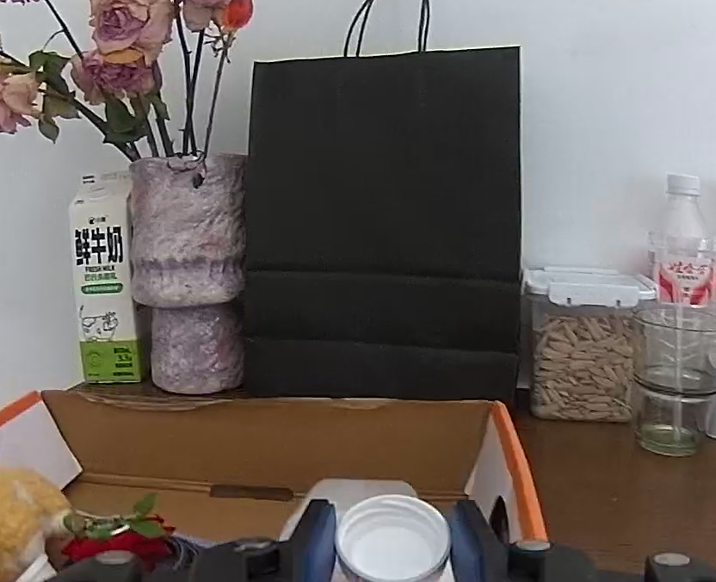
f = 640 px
Of the spot at (x=312, y=33) and the spot at (x=387, y=406), which one is farther from the camera?
the spot at (x=312, y=33)

Of the spot at (x=11, y=296) and the spot at (x=456, y=131), which one is farther from the camera?
the spot at (x=11, y=296)

Find the distance between the spot at (x=557, y=53) and the camera. No need to be exact.
60 cm

Guess how far the spot at (x=423, y=316) is from the lens. No need to be exact.
56 cm

quick q: the spot at (x=304, y=364) under 140 cm from the cam? (Y/N)
Y

So how far is the spot at (x=11, y=296) from the spot at (x=387, y=406)? No need to be exact.
69 cm

Determine the distance from the spot at (x=304, y=364) to the spot at (x=557, y=53). No need to be exact.
40 cm

